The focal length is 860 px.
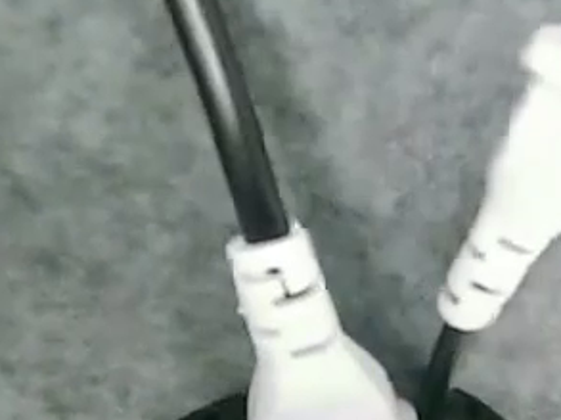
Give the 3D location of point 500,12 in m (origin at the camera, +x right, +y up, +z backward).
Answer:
(0.026, 0.023, -0.102)

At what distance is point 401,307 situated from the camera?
4.74 inches

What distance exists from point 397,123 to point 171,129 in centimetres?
2.8

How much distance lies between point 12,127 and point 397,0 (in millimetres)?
48

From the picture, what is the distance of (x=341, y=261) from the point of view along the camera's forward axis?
0.117 meters

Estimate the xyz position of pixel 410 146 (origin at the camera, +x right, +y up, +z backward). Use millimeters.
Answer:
(16, 8, -109)

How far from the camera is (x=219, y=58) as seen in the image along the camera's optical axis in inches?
3.72

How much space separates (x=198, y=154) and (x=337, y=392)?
0.112ft

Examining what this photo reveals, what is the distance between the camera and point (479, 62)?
4.11 inches

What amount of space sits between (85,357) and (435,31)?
0.211 ft

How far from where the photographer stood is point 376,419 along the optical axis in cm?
10.7

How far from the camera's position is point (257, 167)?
96 mm

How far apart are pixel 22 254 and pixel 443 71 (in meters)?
0.058

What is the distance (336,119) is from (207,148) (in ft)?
0.053

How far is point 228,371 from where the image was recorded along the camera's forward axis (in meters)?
0.124

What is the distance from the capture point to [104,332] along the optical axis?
0.392 ft

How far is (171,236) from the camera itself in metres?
0.113

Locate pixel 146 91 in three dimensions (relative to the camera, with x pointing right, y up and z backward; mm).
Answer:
(-16, 14, -104)
